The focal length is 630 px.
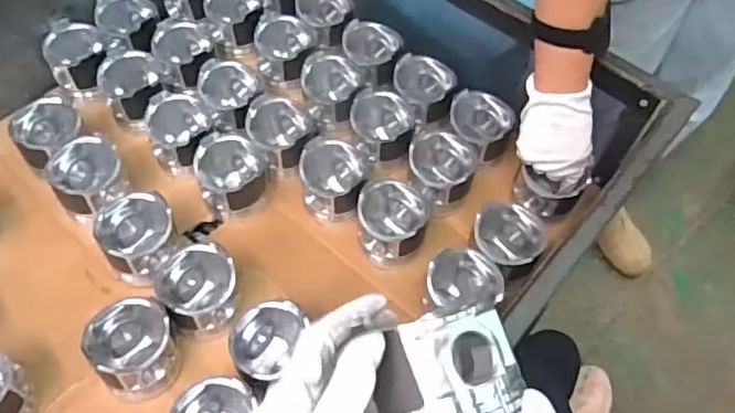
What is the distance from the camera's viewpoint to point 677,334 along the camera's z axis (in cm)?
125.9

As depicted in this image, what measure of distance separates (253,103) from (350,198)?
7.03 inches

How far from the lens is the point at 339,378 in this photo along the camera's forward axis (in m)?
0.32

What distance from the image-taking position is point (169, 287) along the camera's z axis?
26.64 inches

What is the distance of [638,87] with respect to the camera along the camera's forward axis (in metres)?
0.70

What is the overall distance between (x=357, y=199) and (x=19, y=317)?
1.335 feet

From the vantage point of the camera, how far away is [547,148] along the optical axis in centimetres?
69.8

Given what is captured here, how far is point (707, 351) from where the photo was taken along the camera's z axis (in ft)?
4.01

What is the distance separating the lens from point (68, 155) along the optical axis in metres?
0.75

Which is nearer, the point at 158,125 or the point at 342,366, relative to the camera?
the point at 342,366

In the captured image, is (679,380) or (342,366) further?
(679,380)

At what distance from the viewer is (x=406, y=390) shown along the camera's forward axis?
32.9 centimetres

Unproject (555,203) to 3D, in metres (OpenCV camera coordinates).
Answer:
(0.229, -0.003, 0.762)

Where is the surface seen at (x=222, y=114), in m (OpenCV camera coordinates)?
(-0.186, -0.118, 0.801)

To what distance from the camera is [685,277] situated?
1.30 metres

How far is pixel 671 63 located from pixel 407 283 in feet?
1.74

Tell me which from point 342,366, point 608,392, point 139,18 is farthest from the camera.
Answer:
point 608,392

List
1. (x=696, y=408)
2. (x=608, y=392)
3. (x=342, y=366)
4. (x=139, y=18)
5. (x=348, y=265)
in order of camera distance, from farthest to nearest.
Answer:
(x=696, y=408)
(x=608, y=392)
(x=139, y=18)
(x=348, y=265)
(x=342, y=366)

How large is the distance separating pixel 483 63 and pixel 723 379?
2.499ft

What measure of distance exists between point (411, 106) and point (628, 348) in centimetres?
71.6

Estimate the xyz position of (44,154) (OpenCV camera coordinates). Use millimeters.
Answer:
(-388, -63, 753)

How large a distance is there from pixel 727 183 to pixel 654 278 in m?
0.32

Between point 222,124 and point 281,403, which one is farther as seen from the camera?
point 222,124
